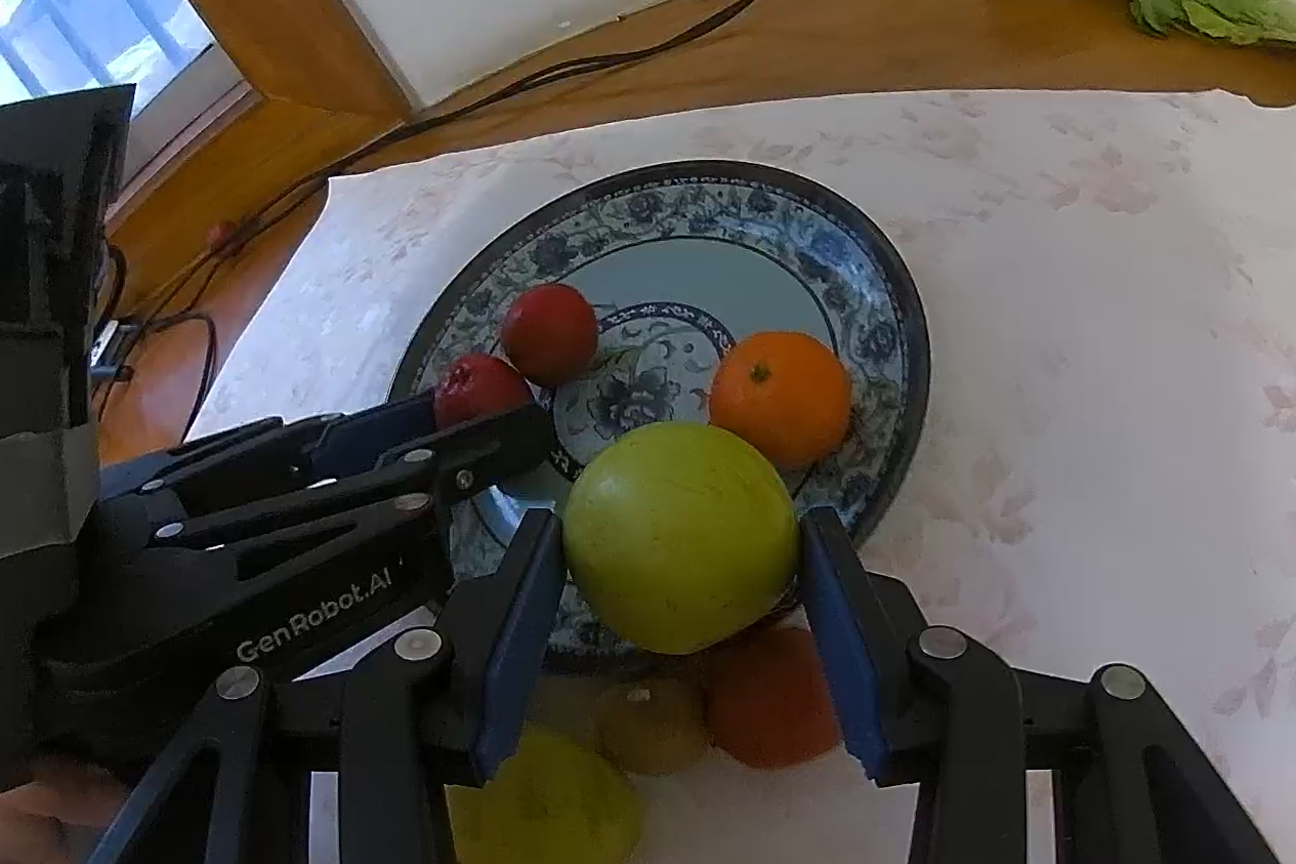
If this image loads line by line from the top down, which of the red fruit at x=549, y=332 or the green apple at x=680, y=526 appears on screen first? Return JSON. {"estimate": "the red fruit"}
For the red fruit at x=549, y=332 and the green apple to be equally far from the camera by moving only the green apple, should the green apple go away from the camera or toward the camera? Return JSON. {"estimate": "away from the camera"}
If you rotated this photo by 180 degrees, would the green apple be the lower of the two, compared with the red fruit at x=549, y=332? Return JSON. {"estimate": "no"}
